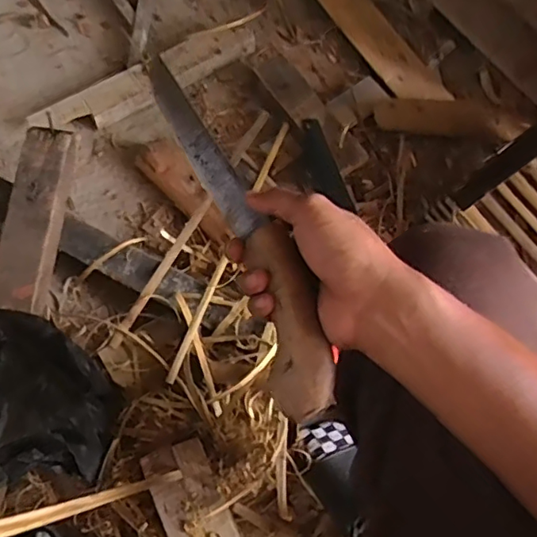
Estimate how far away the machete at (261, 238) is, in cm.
43.0
